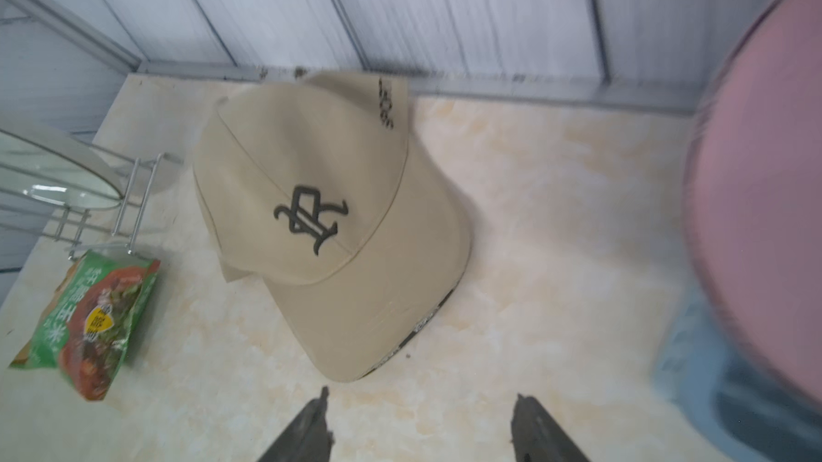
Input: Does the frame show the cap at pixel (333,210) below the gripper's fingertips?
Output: No.
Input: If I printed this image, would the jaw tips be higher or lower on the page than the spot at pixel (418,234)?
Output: In the image, the jaw tips appear lower than the spot at pixel (418,234).
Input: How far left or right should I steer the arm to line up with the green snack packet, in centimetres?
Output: I need to move sideways to line up with the green snack packet, and the move is 32.0 cm left.
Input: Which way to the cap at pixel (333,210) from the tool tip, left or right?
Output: Aligning the TCP with the cap at pixel (333,210) requires a shift to the left.
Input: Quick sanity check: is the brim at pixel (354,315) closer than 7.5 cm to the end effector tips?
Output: No.
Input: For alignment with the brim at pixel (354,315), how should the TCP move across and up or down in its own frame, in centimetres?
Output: Aligning the claw with the brim at pixel (354,315) in the gripper's own frame takes 5.3 cm left and 6.9 cm down.
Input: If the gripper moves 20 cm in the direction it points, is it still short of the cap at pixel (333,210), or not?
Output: No.
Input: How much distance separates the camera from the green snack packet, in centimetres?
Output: The image puts the green snack packet at a depth of 29.4 cm.
